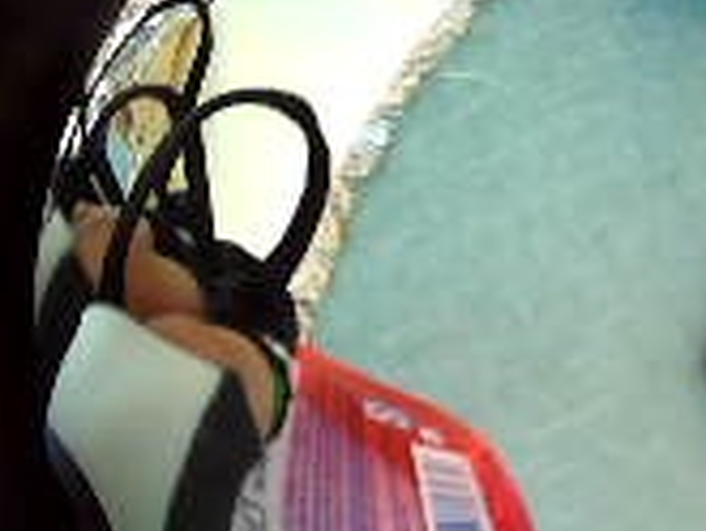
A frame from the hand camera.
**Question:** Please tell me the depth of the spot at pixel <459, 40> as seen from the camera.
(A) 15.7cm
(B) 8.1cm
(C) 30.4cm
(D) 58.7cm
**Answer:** A

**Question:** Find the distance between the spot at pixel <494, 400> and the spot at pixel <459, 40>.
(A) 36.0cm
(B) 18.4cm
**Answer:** B

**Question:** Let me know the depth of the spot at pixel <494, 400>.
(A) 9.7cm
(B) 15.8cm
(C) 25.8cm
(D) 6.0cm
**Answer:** B

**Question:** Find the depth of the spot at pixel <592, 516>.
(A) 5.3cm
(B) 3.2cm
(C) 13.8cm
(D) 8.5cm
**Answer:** C

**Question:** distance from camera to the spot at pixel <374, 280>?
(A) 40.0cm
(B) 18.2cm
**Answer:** B

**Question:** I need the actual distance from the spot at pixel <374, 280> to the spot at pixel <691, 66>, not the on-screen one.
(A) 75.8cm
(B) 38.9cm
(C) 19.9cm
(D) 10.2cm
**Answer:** C

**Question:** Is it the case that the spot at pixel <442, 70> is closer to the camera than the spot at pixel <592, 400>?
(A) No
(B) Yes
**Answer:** A

